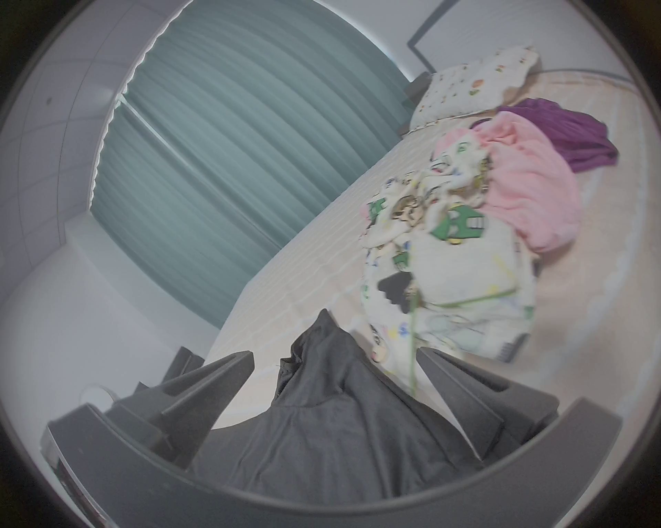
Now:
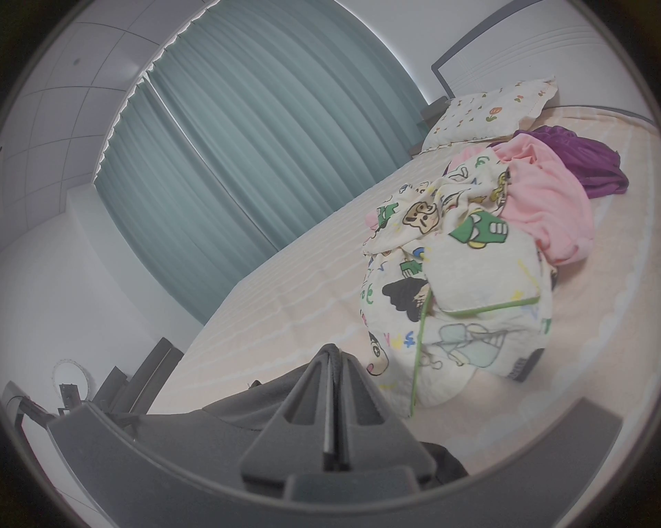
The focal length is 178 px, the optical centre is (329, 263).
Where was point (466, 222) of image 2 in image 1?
[445, 219]
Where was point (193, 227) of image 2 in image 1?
[195, 237]
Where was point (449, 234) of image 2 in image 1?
[430, 232]
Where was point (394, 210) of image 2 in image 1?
[382, 206]
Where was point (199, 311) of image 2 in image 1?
[213, 316]
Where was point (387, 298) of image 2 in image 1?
[382, 293]
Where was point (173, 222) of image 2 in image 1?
[175, 235]
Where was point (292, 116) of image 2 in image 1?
[275, 113]
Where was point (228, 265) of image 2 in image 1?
[235, 269]
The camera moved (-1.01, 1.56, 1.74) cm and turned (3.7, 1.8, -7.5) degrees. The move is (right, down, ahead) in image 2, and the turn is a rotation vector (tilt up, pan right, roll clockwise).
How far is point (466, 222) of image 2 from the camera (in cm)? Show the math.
Same point in image 1: (445, 219)
Lens distortion: too large to triangulate
Depth by eye ≈ 11.3 cm
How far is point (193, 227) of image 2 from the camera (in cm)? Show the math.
Same point in image 1: (195, 237)
Lens distortion: too large to triangulate
Depth by eye ≈ 140.8 cm
